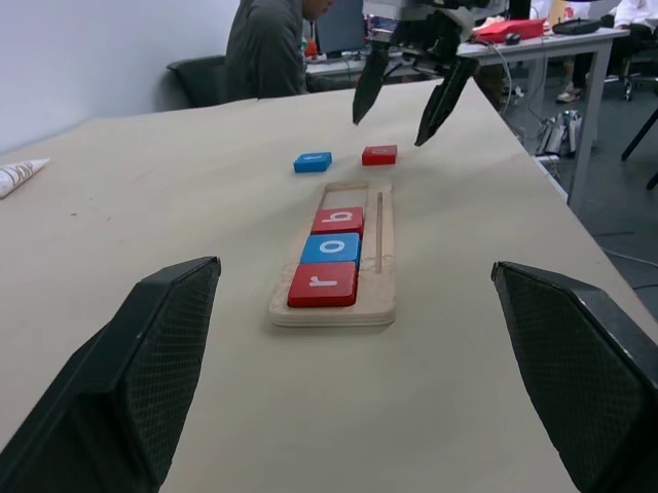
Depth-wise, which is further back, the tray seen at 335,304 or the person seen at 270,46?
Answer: Looks like the person.
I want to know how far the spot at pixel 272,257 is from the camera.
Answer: Roughly 247 millimeters from the viewpoint.
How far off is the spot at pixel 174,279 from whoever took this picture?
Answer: Somewhere near 77 millimeters.
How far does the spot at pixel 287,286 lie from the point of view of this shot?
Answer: About 210 millimeters from the camera.
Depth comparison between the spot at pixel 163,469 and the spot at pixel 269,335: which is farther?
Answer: It's the spot at pixel 269,335.
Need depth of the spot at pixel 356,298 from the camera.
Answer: Close to 192 millimeters.
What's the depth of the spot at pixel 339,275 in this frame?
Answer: Roughly 203 millimeters.
